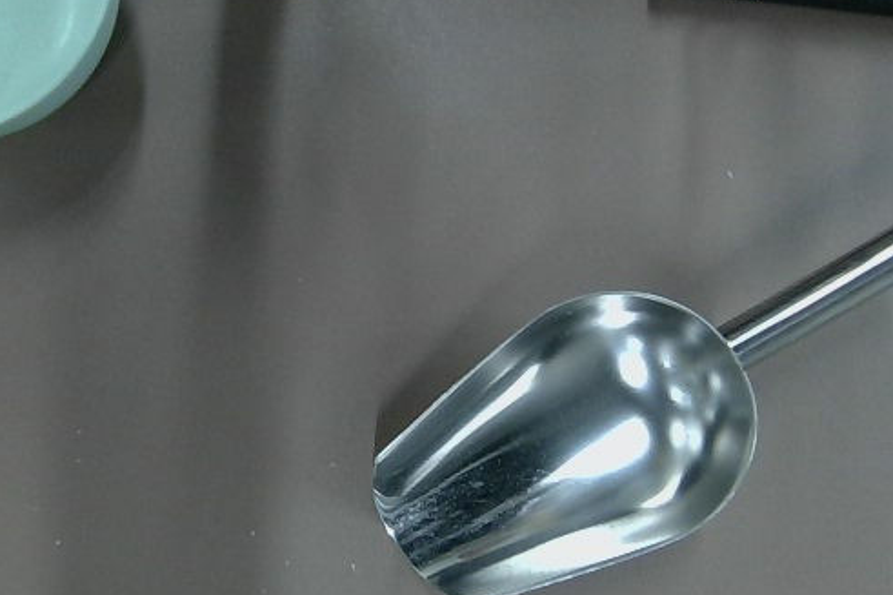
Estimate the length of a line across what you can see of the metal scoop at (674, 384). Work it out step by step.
Actual size ≈ 8.4 cm
Opposite edges: (645, 295), (717, 510)
Size in the image = √((717 − 645)² + (510 − 295)²) = 227 px
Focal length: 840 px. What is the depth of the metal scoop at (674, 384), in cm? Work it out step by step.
Distance from the camera = focal length × actual size / size in the image = 840 × 8.4 / 227 = 31.1 cm
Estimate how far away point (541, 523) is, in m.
0.33
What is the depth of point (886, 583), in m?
0.34
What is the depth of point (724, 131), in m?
0.35
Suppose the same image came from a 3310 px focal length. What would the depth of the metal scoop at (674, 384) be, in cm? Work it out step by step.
Distance from the camera = focal length × actual size / size in the image = 3310 × 8.4 / 227 = 122.5 cm
